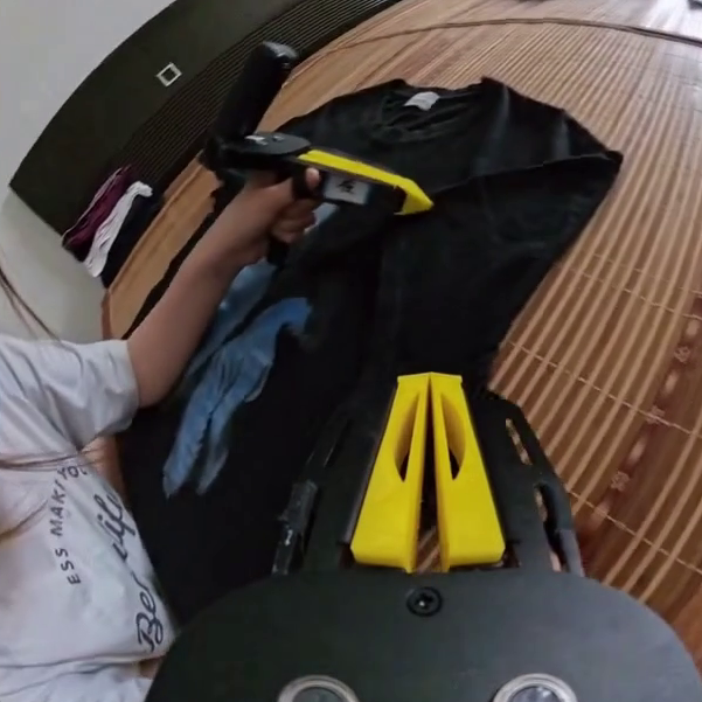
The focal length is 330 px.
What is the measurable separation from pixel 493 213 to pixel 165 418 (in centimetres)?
59.3

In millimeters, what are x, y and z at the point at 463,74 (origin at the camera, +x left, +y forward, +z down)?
(-180, 458, -522)

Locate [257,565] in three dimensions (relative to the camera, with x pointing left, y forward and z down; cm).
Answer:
(11.6, 32.4, 23.7)

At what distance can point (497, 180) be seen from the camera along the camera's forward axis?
12.22 inches

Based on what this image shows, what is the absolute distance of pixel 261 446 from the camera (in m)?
0.379

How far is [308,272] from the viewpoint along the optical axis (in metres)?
0.434

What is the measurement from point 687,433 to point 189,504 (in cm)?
56.5

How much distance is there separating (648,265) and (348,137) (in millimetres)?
541

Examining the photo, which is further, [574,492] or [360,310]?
[360,310]

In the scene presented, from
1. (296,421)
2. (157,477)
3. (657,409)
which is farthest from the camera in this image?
(157,477)

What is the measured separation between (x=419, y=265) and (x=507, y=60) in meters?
0.496

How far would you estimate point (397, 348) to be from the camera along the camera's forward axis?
0.316 metres

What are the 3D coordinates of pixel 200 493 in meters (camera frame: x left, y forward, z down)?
(0.217, 0.420, 0.194)

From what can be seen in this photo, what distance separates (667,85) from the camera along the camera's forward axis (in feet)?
0.718

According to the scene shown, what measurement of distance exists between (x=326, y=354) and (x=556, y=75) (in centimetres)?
55.8

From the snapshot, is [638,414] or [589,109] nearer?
[638,414]

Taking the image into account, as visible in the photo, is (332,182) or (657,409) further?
(332,182)

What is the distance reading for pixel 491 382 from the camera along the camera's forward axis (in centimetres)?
25.1

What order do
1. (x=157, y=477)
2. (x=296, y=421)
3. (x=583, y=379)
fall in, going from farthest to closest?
(x=157, y=477) > (x=296, y=421) > (x=583, y=379)

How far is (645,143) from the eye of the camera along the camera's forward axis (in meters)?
0.225

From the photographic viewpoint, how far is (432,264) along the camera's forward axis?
1.072 feet

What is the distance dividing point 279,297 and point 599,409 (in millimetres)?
395

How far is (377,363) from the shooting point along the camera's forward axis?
324 mm
